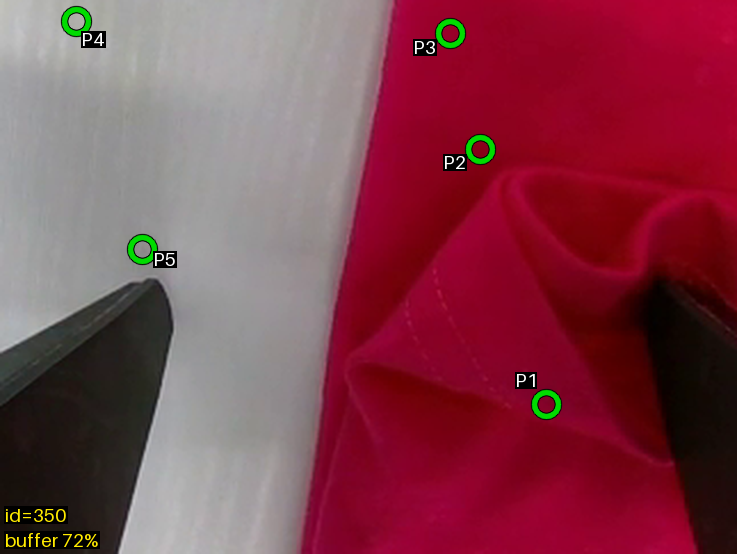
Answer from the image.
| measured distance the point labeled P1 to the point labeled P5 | 2.8 in |
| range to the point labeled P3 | 5.4 in |
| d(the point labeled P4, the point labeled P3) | 2.4 in |
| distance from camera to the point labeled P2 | 5.5 in |
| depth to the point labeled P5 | 5.9 in |
